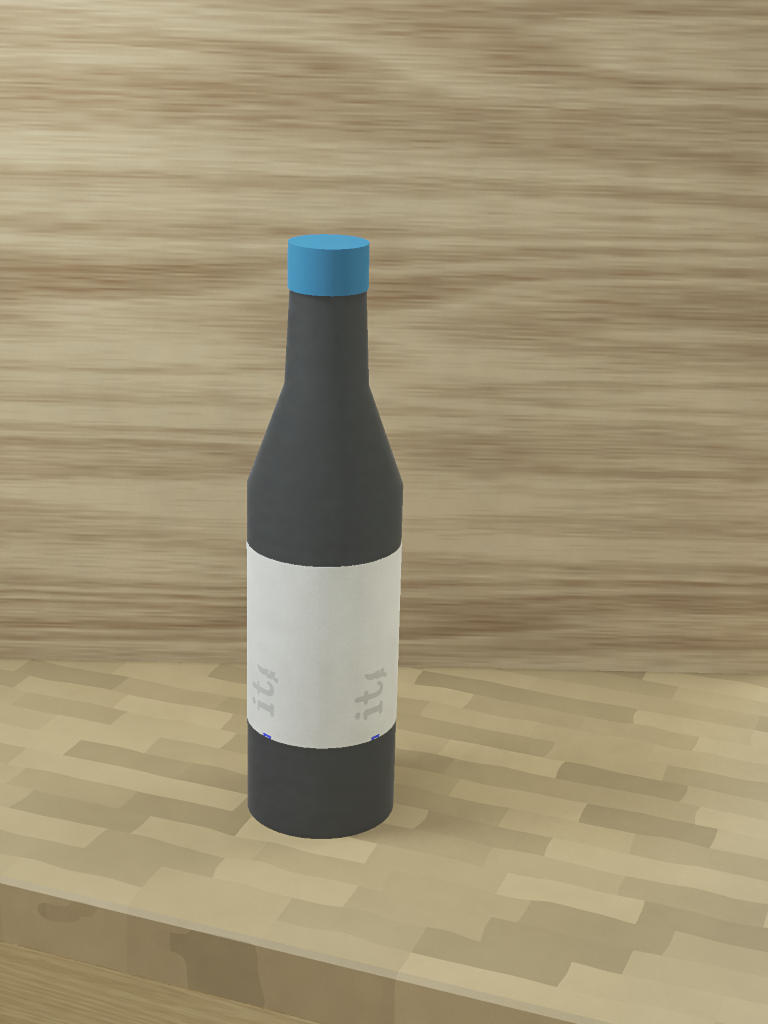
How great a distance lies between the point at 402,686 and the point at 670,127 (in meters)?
0.283

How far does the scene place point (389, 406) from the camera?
78.2 centimetres

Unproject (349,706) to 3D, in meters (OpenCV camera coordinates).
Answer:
(-0.013, 0.075, 0.655)

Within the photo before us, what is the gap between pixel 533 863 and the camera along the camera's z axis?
65.9 cm

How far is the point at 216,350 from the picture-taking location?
77.2 centimetres

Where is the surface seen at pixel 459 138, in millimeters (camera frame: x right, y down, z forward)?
(33, -162, 741)

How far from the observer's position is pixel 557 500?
2.616ft

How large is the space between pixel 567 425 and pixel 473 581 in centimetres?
8.8

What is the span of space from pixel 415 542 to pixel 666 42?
0.824 feet

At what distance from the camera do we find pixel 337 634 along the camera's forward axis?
0.643m

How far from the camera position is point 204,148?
2.435ft

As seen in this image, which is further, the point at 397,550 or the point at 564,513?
the point at 564,513

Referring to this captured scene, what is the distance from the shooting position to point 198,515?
799mm

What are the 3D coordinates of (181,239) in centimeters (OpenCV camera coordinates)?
(-9.0, -12.1, 75.5)

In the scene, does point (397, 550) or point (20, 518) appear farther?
point (20, 518)

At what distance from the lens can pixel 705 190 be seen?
2.460ft

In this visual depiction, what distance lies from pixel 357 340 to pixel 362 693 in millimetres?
136

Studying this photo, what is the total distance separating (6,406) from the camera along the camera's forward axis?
0.780m

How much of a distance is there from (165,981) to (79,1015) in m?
1.252

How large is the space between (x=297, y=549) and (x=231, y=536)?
174 millimetres

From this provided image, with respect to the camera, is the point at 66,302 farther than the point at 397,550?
Yes
